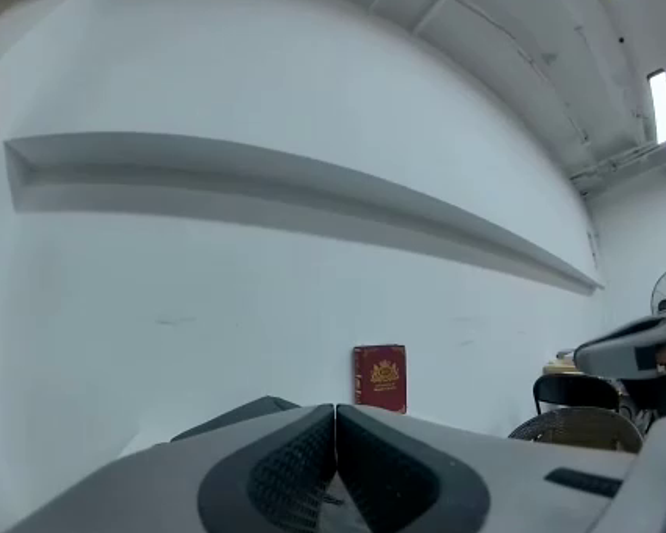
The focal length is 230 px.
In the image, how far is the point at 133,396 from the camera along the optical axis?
16.61 inches

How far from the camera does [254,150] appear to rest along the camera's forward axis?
0.565 m

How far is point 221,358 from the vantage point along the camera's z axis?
1.770 ft

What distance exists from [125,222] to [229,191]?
298mm

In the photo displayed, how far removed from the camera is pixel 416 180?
0.761 meters

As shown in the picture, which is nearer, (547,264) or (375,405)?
(375,405)

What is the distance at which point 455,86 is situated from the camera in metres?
1.158

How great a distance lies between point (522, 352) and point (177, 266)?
5.722ft

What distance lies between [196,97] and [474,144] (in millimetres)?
1197

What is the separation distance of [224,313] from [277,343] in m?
0.162

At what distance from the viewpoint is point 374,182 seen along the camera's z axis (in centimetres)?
71.6

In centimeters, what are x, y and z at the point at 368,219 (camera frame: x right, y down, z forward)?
(12.4, -16.8, 83.2)

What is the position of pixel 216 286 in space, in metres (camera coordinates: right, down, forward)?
(-0.304, 0.049, 0.578)

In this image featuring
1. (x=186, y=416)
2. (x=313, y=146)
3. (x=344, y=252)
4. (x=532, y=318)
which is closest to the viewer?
(x=186, y=416)

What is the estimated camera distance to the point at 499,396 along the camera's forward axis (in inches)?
38.31

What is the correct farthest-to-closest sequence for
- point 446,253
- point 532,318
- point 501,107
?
1. point 501,107
2. point 532,318
3. point 446,253

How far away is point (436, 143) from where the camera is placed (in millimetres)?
877

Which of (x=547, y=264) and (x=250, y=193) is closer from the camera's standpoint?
(x=250, y=193)

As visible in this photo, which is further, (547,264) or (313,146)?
(547,264)

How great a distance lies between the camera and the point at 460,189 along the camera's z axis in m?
0.869

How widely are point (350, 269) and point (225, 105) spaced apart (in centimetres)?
59.5

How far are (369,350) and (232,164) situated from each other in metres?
0.664

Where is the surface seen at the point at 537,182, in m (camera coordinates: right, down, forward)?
(1.522, -0.672, 1.419)
